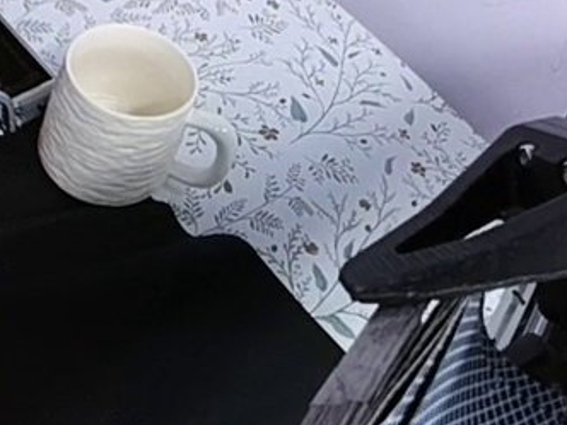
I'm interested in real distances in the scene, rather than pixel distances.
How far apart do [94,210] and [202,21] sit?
26.2 cm

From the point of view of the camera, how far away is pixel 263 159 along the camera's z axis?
484 mm

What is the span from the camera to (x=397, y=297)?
0.422 feet

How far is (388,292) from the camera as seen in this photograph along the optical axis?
0.423 feet

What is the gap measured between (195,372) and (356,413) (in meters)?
0.257

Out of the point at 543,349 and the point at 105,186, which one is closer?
the point at 543,349

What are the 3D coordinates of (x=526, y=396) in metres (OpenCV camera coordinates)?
(0.062, 0.047, 0.135)

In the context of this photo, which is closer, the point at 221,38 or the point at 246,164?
the point at 246,164

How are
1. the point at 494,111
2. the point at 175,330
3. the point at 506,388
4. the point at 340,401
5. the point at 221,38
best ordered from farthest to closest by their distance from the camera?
the point at 494,111 > the point at 221,38 > the point at 175,330 > the point at 506,388 > the point at 340,401

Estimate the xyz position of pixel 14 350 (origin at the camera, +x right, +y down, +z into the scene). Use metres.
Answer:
(-0.156, 0.074, 0.304)

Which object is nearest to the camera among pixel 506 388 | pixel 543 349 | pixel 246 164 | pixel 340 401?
pixel 340 401

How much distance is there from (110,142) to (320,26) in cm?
37.6

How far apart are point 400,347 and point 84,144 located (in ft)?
0.928

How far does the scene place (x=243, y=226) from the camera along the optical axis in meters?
0.437

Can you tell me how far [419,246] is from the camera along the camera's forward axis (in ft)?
0.470

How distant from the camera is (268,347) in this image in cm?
37.1

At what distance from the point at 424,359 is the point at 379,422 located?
0.019m

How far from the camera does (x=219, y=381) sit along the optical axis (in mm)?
346

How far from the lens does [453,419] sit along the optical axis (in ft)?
0.380

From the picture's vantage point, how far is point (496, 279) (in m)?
0.122

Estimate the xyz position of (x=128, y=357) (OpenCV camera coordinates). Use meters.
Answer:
(-0.093, 0.084, 0.331)

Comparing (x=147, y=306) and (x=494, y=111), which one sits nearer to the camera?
(x=147, y=306)

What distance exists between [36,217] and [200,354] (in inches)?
5.44
